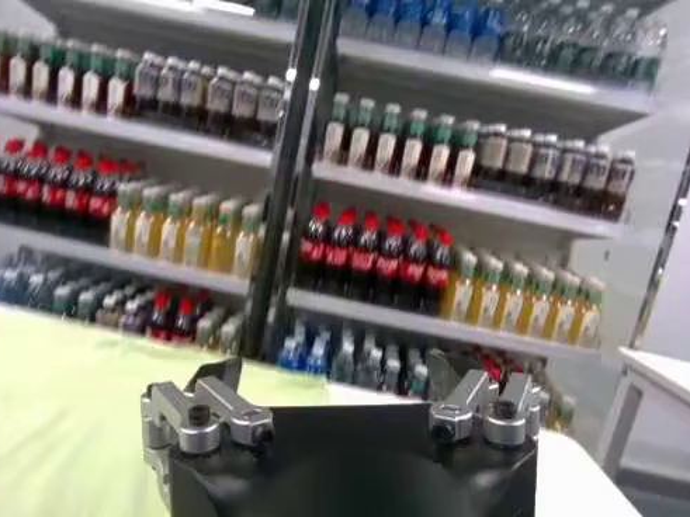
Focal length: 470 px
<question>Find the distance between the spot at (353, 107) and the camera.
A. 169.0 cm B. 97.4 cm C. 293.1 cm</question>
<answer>B.</answer>
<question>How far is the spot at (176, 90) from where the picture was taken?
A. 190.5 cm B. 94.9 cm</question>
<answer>B.</answer>
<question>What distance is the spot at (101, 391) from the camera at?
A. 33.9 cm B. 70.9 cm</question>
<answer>A.</answer>
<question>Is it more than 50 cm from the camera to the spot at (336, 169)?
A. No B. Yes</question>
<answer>B.</answer>
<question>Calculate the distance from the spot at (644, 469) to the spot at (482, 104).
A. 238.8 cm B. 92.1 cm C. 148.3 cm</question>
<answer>C.</answer>
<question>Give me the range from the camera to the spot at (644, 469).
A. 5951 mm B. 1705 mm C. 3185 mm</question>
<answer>B.</answer>
